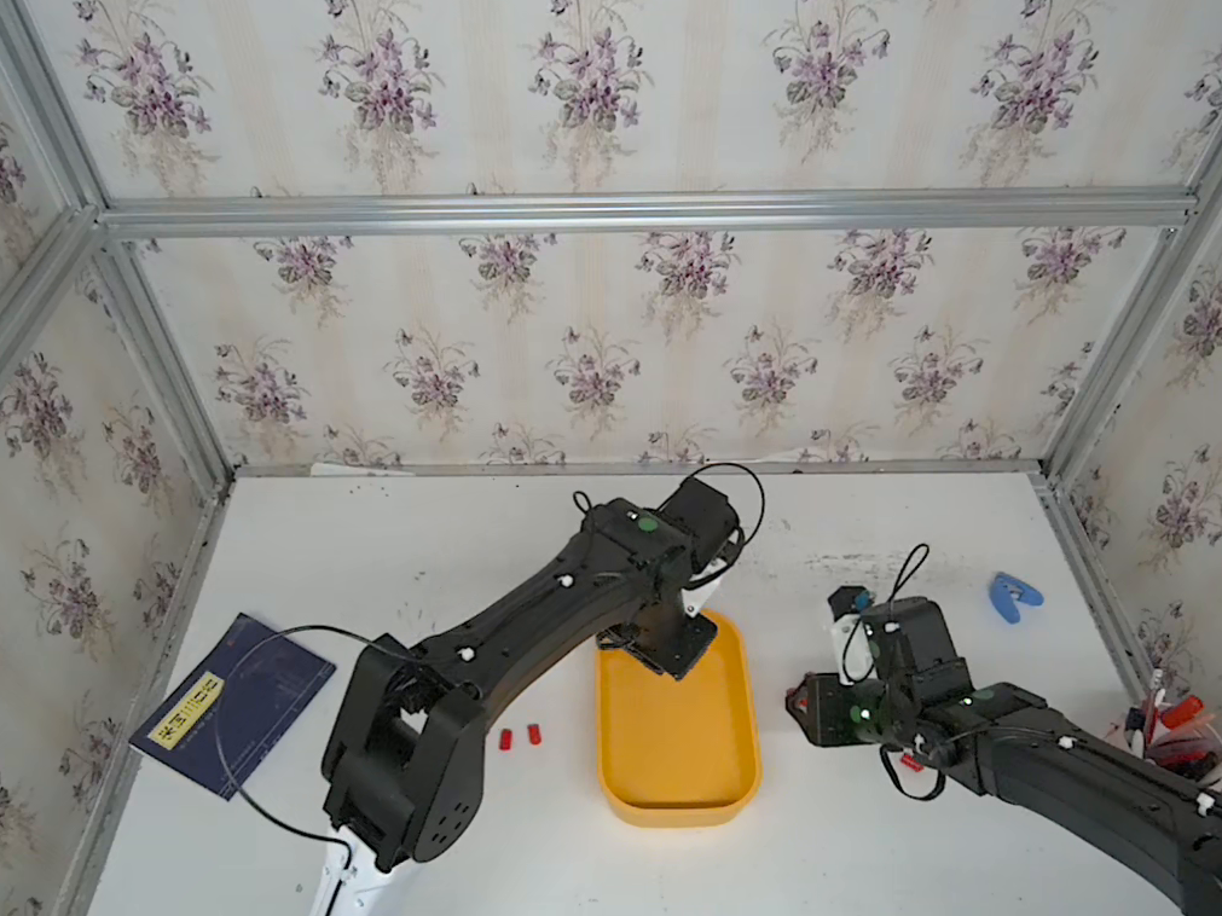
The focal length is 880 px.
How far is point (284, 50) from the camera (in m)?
0.862
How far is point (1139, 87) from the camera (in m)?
0.894
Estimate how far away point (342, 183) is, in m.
0.960
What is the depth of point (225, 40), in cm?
84.8
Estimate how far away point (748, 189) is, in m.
0.980
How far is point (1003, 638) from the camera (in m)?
1.067
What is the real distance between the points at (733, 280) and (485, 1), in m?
0.403
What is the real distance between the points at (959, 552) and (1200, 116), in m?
0.530
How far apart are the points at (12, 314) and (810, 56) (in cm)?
80.0
